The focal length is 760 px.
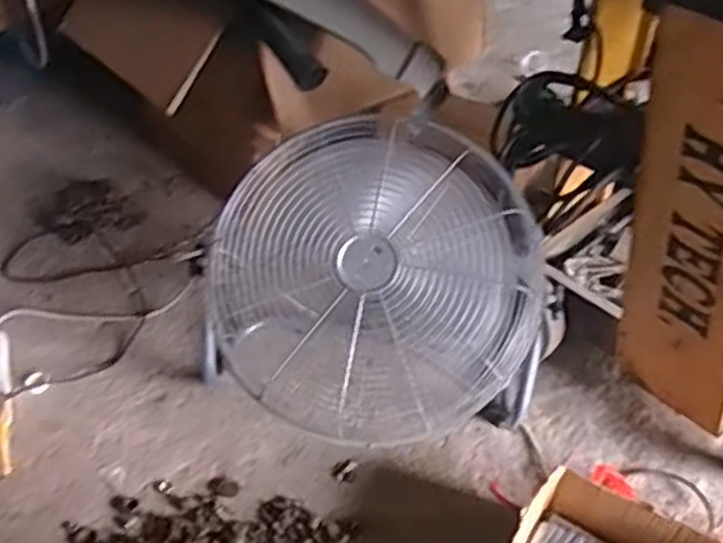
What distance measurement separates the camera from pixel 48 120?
5.183ft

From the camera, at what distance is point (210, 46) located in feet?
3.992

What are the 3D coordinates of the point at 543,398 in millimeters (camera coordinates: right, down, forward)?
(288, 201, 1205)

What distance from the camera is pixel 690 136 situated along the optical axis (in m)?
0.894

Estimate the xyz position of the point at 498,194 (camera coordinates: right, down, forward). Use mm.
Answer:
(187, -105, 1040)

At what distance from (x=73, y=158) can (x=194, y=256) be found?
634 mm

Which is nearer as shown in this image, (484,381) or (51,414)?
(484,381)

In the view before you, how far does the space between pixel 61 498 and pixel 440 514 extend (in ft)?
1.733

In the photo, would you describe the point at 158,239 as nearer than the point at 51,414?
No

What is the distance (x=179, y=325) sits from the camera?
1274 millimetres

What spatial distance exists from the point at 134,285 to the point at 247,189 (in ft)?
1.410

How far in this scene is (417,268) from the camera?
965 mm

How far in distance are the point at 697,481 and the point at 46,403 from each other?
978 mm

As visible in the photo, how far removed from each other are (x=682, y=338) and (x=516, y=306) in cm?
25.7

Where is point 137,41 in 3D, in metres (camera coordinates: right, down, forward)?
(-0.402, -0.412, 1.365)

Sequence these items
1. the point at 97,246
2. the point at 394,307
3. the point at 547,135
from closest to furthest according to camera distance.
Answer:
the point at 394,307
the point at 547,135
the point at 97,246

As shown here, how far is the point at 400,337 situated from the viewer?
988mm

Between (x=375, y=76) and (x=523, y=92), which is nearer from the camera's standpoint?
(x=523, y=92)

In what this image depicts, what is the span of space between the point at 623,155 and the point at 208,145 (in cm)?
78.8

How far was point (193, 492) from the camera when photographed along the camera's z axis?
1.070m

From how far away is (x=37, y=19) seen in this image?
4.972 ft

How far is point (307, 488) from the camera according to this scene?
3.539 ft

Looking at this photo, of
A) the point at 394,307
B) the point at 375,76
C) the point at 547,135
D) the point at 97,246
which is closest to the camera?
the point at 394,307
